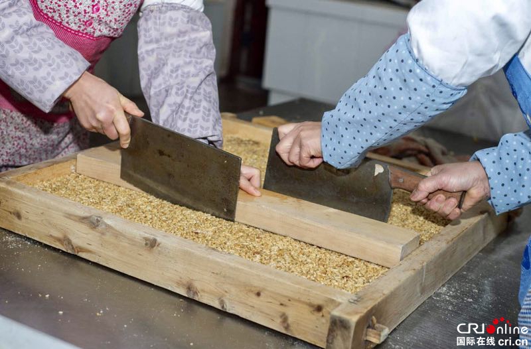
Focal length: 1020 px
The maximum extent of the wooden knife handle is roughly 0.12 m.
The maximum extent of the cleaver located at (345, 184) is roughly 0.31 m.
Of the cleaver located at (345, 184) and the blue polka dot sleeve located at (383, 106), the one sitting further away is the cleaver.
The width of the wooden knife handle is 0.03 m.
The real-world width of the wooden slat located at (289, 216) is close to 0.05 m.
